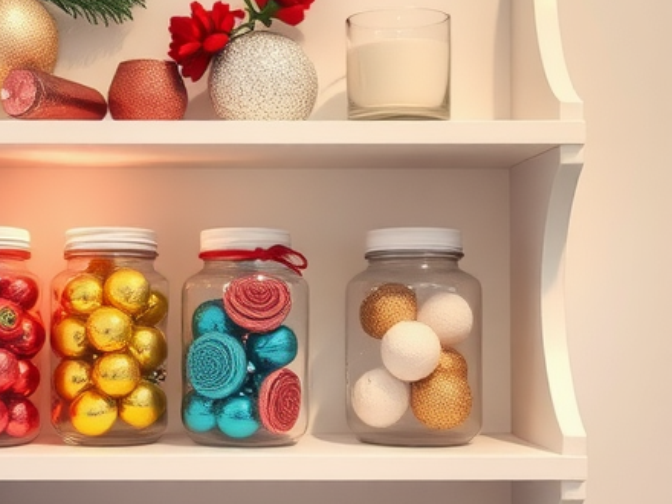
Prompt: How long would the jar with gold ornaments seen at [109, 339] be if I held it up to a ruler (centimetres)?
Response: About 13.3 centimetres

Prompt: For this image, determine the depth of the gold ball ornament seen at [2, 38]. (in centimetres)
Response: About 116.5 centimetres

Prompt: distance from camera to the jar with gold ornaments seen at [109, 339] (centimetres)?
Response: About 112.2 centimetres

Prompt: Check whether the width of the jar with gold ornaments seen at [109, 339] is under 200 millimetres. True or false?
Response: True

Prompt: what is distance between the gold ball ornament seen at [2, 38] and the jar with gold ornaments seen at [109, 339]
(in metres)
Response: About 0.203 metres

